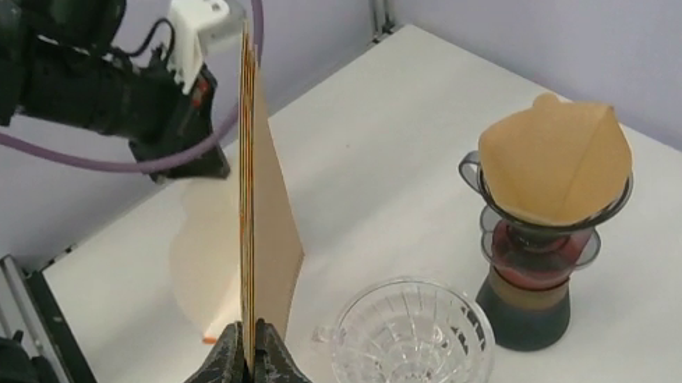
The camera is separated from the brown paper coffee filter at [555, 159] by 0.407 metres.
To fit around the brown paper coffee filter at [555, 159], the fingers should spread 0.099 metres.
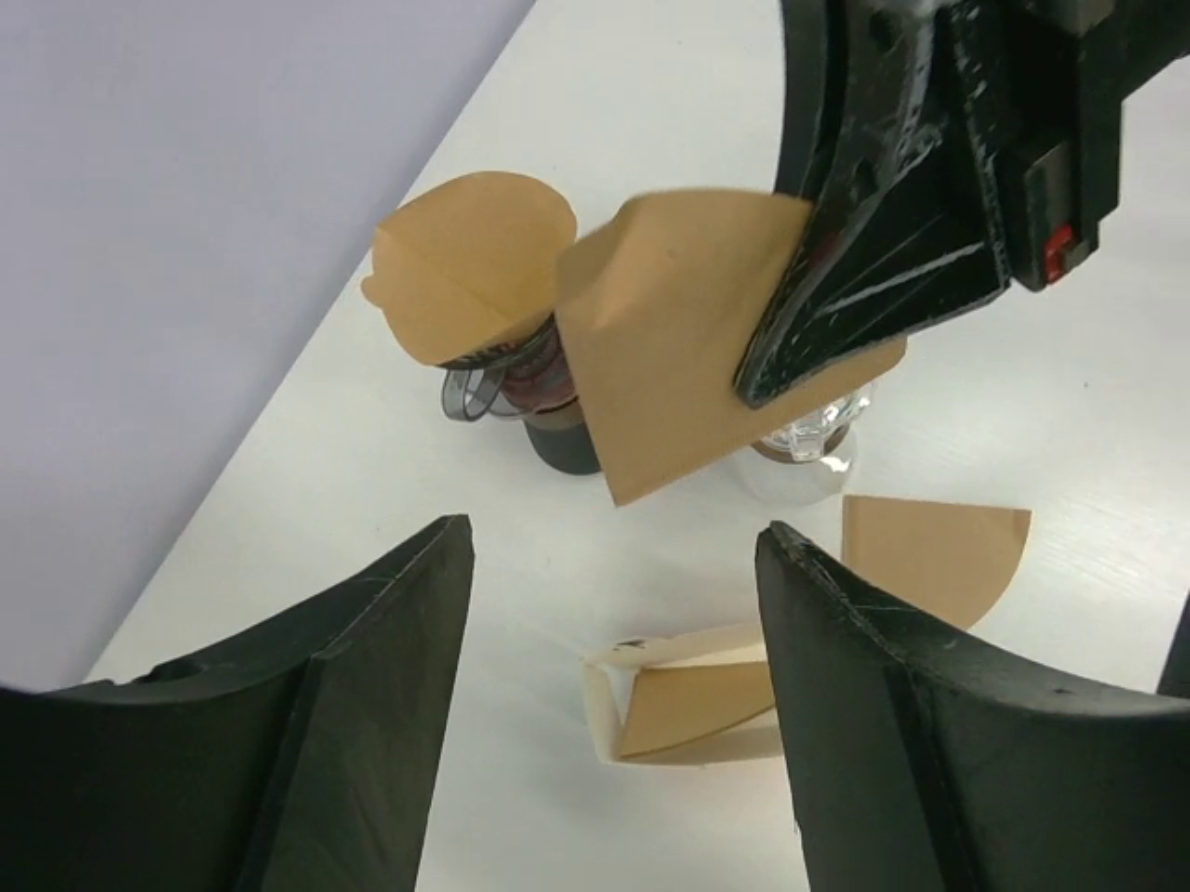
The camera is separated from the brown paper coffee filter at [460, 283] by 0.373 metres.
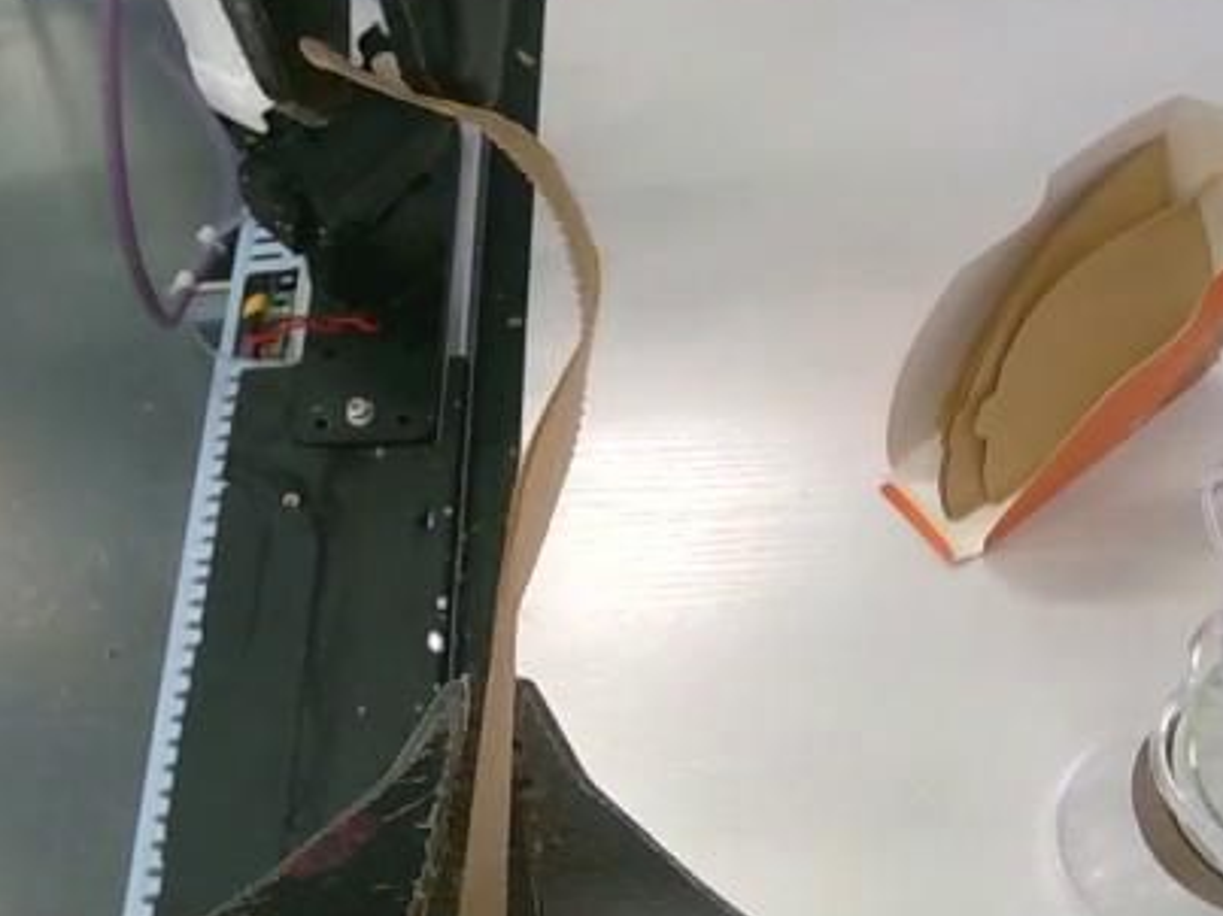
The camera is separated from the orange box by 0.452 metres.
